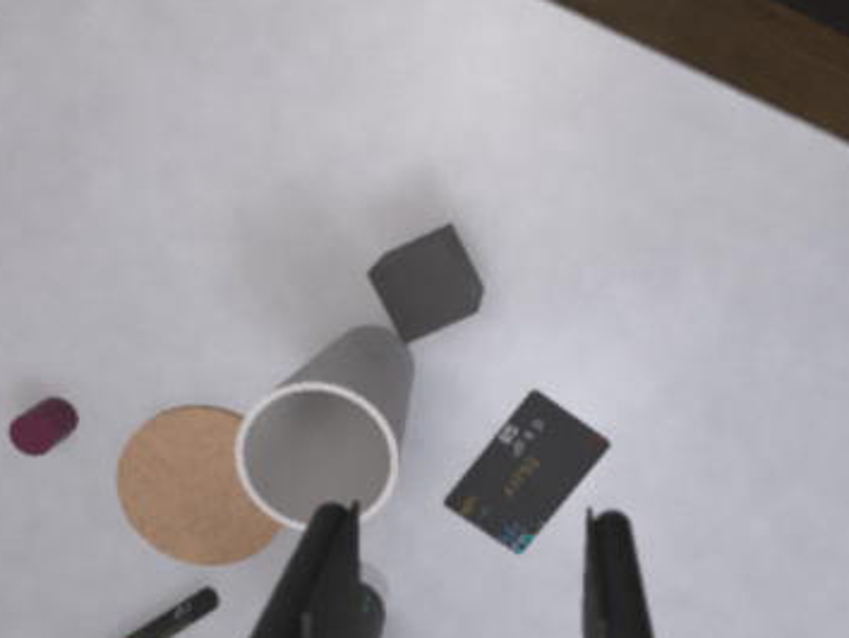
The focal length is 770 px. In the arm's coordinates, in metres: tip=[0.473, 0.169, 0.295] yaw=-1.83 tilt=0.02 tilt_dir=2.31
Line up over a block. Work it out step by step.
Block: pixel (428, 284)
Going straight down, the gripper lands at: (520, 244)
Offset right in the image ≈ -0.043 m
Offset up in the image ≈ -0.011 m
Image right, in the arm's axes = (cos(yaw), sin(yaw)) = (cos(-1.83), sin(-1.83)) = (-0.256, -0.967)
Image up, in the arm's axes = (-sin(yaw), cos(yaw)) = (0.967, -0.256)
Move = offset right · image right + offset up · image up = -0.043 · (-0.256, -0.967) + (-0.011) · (0.967, -0.256) = (0.000, 0.044) m
Goal = tip + move = (0.473, 0.169) + (0.000, 0.044) = (0.473, 0.213) m
Length of the move = √(0.000² + 0.044²) = 0.044 m
Lined up before moving (within 0.02 m)? 0.044 ≥ 0.02, so no
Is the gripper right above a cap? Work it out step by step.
Cap: pixel (44, 425)
Going straight down, the gripper lands at: (520, 244)
Offset right in the image ≈ -0.243 m
Offset up in the image ≈ -0.099 m
Image right, in the arm's axes = (cos(yaw), sin(yaw)) = (cos(-1.83), sin(-1.83)) = (-0.256, -0.967)
Image up, in the arm's axes = (-sin(yaw), cos(yaw)) = (0.967, -0.256)
Move = offset right · image right + offset up · image up = -0.243 · (-0.256, -0.967) + (-0.099) · (0.967, -0.256) = (-0.034, 0.260) m
Goal = tip + move = (0.473, 0.169) + (-0.034, 0.260) = (0.439, 0.429) m
Length of the move = √((-0.034)² + 0.260²) = 0.262 m
Lined up (within 0.02 m)? 0.262 ≥ 0.02, so no
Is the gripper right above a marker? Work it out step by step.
Marker: pixel (159, 629)
Going straight down, the gripper lands at: (520, 244)
Offset right in the image ≈ -0.196 m
Offset up in the image ≈ -0.224 m
Image right, in the arm's axes = (cos(yaw), sin(yaw)) = (cos(-1.83), sin(-1.83)) = (-0.256, -0.967)
Image up, in the arm's axes = (-sin(yaw), cos(yaw)) = (0.967, -0.256)
Move = offset right · image right + offset up · image up = -0.196 · (-0.256, -0.967) + (-0.224) · (0.967, -0.256) = (-0.166, 0.247) m
Goal = tip + move = (0.473, 0.169) + (-0.166, 0.247) = (0.307, 0.416) m
Length of the move = √((-0.166)² + 0.247²) = 0.298 m
Lined up (within 0.02 m)? 0.298 ≥ 0.02, so no
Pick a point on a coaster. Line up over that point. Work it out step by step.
Coaster: pixel (193, 488)
Going straight down, the gripper lands at: (520, 244)
Offset right in the image ≈ -0.177 m
Offset up in the image ≈ -0.142 m
Image right, in the arm's axes = (cos(yaw), sin(yaw)) = (cos(-1.83), sin(-1.83)) = (-0.256, -0.967)
Image up, in the arm's axes = (-sin(yaw), cos(yaw)) = (0.967, -0.256)
Move = offset right · image right + offset up · image up = -0.177 · (-0.256, -0.967) + (-0.142) · (0.967, -0.256) = (-0.092, 0.208) m
Goal = tip + move = (0.473, 0.169) + (-0.092, 0.208) = (0.381, 0.377) m
Length of the move = √((-0.092)² + 0.208²) = 0.227 m
Lined up before moving (within 0.02 m)? 0.227 ≥ 0.02, so no
